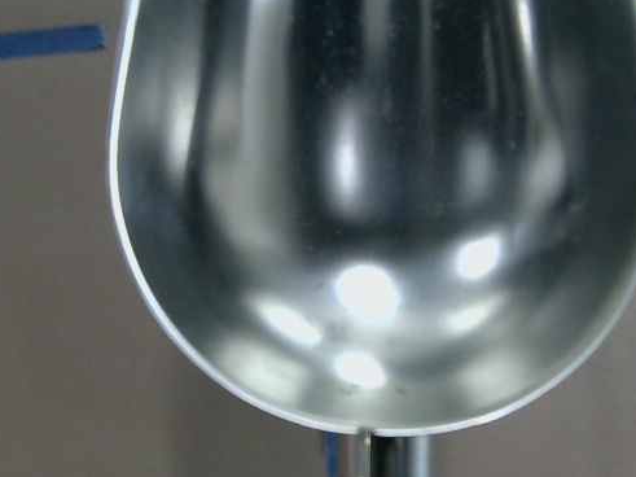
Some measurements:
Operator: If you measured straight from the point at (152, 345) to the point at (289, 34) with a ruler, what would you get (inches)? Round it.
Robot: Approx. 5 in.
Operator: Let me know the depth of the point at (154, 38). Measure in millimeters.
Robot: Approx. 137 mm.
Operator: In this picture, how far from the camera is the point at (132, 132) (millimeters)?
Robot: Approx. 133 mm.
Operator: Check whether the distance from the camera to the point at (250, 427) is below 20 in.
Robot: Yep.
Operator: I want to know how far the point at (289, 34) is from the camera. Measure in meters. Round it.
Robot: Approx. 0.14 m.
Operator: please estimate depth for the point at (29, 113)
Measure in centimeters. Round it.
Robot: Approx. 22 cm.
